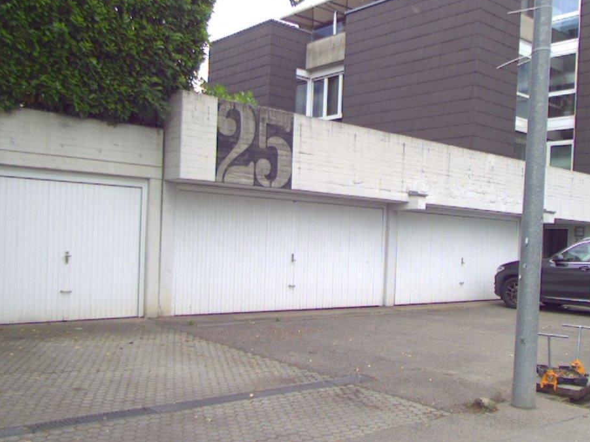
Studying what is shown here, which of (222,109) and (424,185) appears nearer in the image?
(222,109)

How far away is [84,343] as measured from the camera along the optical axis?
772 cm

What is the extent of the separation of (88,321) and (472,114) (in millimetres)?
13344

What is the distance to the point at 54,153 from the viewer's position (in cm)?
923

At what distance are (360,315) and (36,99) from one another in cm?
626

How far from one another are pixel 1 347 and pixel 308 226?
648cm

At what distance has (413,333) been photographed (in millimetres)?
9747

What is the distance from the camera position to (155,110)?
1048cm

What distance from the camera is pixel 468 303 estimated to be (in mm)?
14835

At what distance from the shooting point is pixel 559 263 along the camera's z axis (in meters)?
14.0

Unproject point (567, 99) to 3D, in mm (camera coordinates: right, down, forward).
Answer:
(8816, -3772, 21387)

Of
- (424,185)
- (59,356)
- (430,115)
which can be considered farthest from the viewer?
(430,115)

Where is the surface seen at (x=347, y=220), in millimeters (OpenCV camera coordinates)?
(1072, -3, 13217)

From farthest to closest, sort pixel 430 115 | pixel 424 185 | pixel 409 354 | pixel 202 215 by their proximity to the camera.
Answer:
1. pixel 430 115
2. pixel 424 185
3. pixel 202 215
4. pixel 409 354

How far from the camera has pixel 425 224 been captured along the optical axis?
14840 mm

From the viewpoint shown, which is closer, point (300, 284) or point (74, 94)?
point (74, 94)

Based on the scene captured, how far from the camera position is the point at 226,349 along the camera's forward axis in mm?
7825

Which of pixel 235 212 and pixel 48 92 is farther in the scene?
pixel 235 212

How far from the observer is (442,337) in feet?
30.8

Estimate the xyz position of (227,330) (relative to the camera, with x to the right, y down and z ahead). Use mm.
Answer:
(-982, 1514, 9248)

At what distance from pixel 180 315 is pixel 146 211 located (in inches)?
67.6

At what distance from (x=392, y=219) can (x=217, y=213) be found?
4.43 metres

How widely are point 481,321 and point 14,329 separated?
24.7ft
